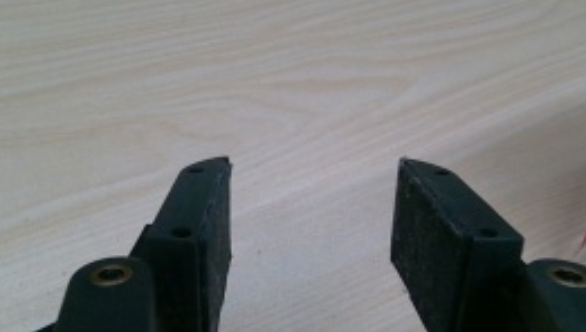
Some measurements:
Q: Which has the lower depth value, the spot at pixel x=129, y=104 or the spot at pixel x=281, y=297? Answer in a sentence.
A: The nearer one is the spot at pixel x=281, y=297.
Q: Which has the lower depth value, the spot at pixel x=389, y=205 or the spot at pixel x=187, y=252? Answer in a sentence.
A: The nearer one is the spot at pixel x=187, y=252.
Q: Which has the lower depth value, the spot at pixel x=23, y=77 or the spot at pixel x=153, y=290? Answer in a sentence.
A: The nearer one is the spot at pixel x=153, y=290.
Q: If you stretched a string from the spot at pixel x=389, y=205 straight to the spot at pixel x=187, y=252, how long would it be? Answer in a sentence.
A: It comes to 12.7 cm.
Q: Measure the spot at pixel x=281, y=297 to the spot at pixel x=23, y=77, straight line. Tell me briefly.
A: Just about 14.7 cm.
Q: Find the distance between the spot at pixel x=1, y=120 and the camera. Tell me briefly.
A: Around 19.3 cm.
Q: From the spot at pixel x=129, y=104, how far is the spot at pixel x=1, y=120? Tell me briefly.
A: 5.0 cm
